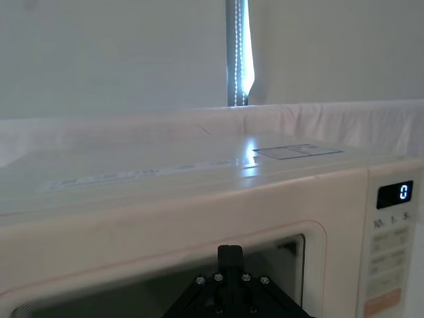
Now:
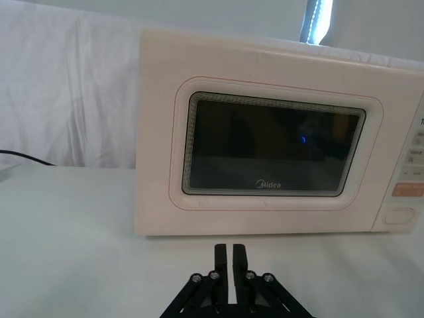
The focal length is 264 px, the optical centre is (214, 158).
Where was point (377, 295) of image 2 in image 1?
out of view
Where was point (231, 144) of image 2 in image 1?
out of view
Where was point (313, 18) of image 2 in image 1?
[236, 71]
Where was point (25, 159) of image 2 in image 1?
out of view
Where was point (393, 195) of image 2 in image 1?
[365, 315]
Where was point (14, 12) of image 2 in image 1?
out of view
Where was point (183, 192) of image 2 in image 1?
out of view
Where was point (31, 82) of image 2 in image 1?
out of view
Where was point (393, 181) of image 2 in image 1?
[360, 301]
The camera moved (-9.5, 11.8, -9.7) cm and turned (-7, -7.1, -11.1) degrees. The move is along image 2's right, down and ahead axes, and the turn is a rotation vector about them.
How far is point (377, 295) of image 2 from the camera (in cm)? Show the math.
Match in image 1: out of view, so can't triangulate
Depth by eye ≈ 29.9 cm
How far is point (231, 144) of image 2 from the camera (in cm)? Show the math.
Match in image 1: out of view, so can't triangulate
Depth by eye ≈ 30.8 cm
